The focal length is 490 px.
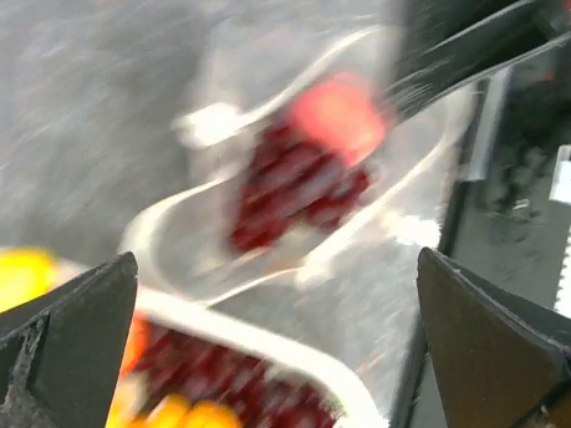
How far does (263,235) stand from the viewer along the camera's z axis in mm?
395

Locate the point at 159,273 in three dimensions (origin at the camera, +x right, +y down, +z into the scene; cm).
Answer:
(-11.2, 5.3, 43.7)

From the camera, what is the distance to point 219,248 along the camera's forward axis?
0.445 m

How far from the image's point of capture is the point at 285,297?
0.448 m

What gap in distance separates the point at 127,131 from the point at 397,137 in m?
0.255

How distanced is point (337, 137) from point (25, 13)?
313mm

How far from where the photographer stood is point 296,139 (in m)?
0.389

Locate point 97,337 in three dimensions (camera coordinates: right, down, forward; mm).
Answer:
(-45, 30, 117)

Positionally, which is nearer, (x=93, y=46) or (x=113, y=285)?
(x=113, y=285)

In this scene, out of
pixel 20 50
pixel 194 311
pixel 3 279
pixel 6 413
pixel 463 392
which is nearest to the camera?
pixel 6 413

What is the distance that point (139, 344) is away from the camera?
0.345 meters

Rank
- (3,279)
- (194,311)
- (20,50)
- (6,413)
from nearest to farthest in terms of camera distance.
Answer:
1. (6,413)
2. (3,279)
3. (194,311)
4. (20,50)

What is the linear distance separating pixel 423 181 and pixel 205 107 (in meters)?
0.219

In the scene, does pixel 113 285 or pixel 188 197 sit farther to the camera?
pixel 188 197

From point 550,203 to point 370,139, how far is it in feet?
0.696

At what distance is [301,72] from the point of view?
0.467 meters

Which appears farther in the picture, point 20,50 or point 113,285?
point 20,50

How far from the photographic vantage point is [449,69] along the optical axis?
0.218 metres

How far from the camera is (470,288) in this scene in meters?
0.111

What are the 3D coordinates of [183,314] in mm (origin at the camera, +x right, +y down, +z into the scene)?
(-74, 72, 353)

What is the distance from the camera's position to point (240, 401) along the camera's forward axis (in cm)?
34.7

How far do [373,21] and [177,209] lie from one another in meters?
0.266

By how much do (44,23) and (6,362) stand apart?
452 mm
